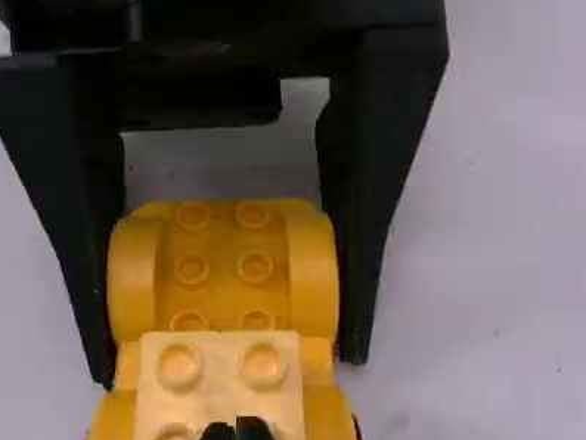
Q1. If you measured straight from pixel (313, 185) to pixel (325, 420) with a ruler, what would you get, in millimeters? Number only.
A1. 91

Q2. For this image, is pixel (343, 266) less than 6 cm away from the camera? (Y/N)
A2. N.

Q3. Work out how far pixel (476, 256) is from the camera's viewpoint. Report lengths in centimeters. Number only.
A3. 17.8

